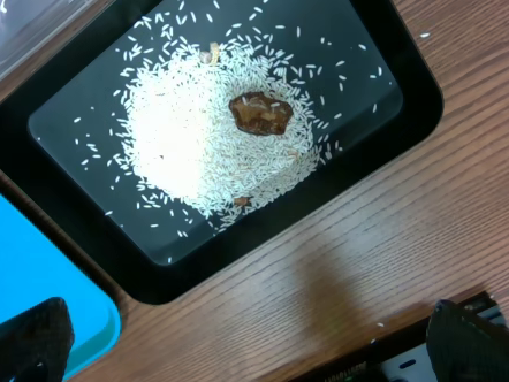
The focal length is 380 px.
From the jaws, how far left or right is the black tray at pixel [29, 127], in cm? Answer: My estimate is 17.0 cm to the left.
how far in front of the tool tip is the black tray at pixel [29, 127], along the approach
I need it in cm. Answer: Roughly 20.4 cm.
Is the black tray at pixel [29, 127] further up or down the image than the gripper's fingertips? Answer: In the image, the black tray at pixel [29, 127] appears further up.
